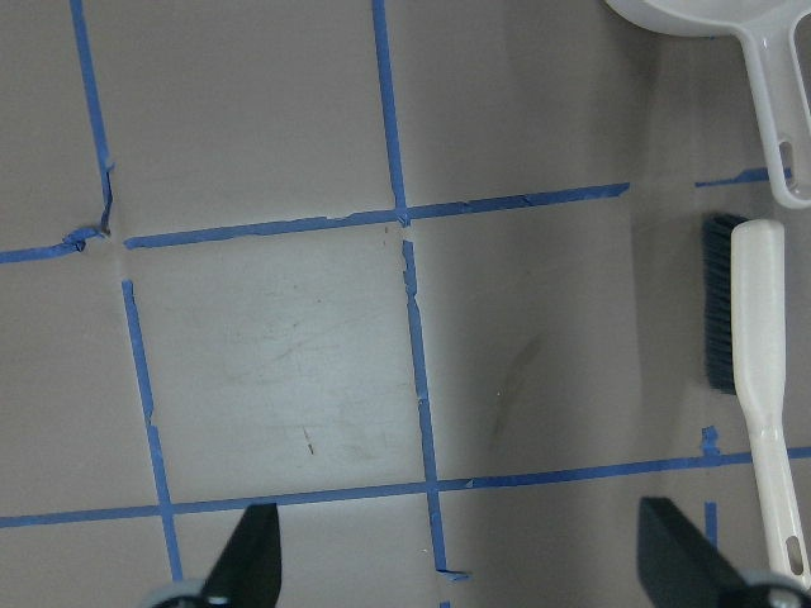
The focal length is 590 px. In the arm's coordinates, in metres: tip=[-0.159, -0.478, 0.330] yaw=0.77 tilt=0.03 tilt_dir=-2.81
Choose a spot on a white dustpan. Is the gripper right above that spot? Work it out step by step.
White dustpan: pixel (764, 24)
Going straight down, the gripper lands at: (436, 333)
Offset right in the picture ≈ 0.224 m
Offset up in the picture ≈ 0.218 m
Picture right, in the arm's axes = (cos(yaw), sin(yaw)) = (cos(0.77), sin(0.77)) = (0.718, 0.696)
Picture up, in the arm's axes = (-sin(yaw), cos(yaw)) = (-0.696, 0.718)
Move = offset right × picture right + offset up × picture up = 0.224 × (0.718, 0.696) + 0.218 × (-0.696, 0.718) = (0.009, 0.312) m
Target = tip + move = (-0.159, -0.478) + (0.009, 0.312) = (-0.150, -0.166) m
Distance to move = √(0.009² + 0.312²) = 0.312 m
Lined up (within 0.02 m)? 0.312 ≥ 0.02, so no
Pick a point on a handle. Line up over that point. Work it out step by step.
Handle: pixel (769, 51)
Going straight down, the gripper lands at: (436, 333)
Offset right in the picture ≈ 0.227 m
Offset up in the picture ≈ 0.201 m
Picture right, in the arm's axes = (cos(yaw), sin(yaw)) = (cos(0.77), sin(0.77)) = (0.718, 0.696)
Picture up, in the arm's axes = (-sin(yaw), cos(yaw)) = (-0.696, 0.718)
Move = offset right × picture right + offset up × picture up = 0.227 × (0.718, 0.696) + 0.201 × (-0.696, 0.718) = (0.023, 0.302) m
Target = tip + move = (-0.159, -0.478) + (0.023, 0.302) = (-0.136, -0.176) m
Distance to move = √(0.023² + 0.302²) = 0.303 m
Lined up before moving (within 0.02 m)? 0.303 ≥ 0.02, so no
